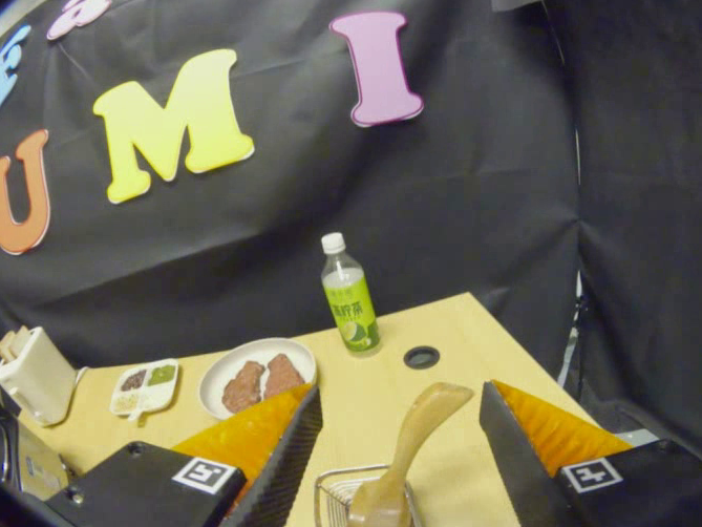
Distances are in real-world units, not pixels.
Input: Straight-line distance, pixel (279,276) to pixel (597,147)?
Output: 825 mm
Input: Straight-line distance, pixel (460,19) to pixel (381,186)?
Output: 541 mm
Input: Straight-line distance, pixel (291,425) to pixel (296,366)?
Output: 425 mm
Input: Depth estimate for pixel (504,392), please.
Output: 118 mm
